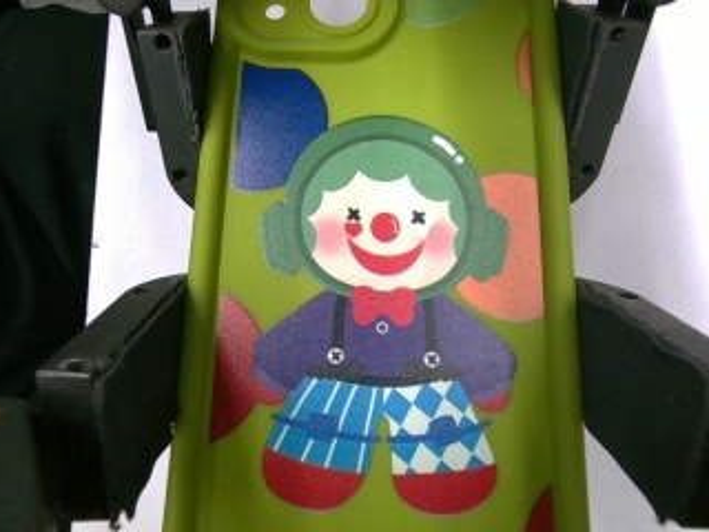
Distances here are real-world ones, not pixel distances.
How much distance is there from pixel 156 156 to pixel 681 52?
214 millimetres

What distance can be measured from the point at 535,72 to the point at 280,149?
0.164 ft

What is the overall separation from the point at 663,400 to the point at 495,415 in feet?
0.08

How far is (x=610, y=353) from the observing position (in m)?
0.08

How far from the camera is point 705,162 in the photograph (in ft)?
0.62

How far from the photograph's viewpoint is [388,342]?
86mm

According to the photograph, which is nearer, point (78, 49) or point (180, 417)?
point (180, 417)

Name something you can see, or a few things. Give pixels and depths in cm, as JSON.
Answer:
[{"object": "case", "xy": [379, 289], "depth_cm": 8.7}]

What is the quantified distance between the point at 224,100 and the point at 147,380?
53 mm

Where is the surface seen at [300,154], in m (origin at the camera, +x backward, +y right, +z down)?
(-0.090, -0.010, -0.021)

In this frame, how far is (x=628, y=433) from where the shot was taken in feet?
0.24

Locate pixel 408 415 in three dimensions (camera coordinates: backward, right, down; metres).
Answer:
(-0.084, 0.009, 0.026)

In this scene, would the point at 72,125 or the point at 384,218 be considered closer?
the point at 384,218

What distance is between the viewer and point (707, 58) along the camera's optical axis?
0.655 feet

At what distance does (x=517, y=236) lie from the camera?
89mm

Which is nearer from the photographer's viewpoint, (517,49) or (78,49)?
(517,49)

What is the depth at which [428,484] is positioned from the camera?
0.08 meters

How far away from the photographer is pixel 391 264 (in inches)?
3.46
